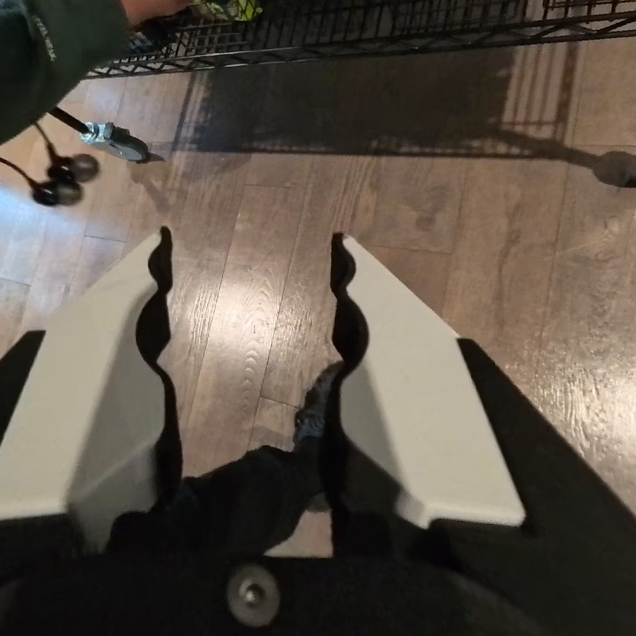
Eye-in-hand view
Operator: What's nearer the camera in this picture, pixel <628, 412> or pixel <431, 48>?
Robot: pixel <431, 48>
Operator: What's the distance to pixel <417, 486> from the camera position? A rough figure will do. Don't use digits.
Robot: seven centimetres
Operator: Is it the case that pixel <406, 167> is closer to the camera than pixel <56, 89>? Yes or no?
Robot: no
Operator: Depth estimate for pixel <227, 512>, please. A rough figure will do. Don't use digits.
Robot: fifty-five centimetres
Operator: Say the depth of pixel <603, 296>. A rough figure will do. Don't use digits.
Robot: eighty-four centimetres
